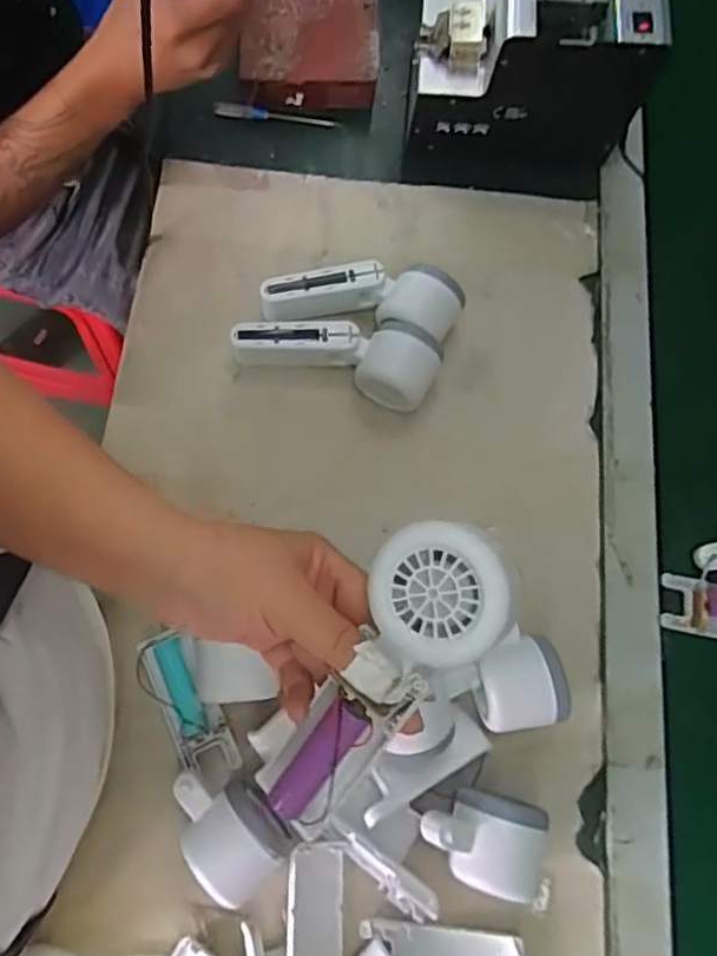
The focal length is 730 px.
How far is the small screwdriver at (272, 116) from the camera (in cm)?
70.3
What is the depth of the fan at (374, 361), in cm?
59.6
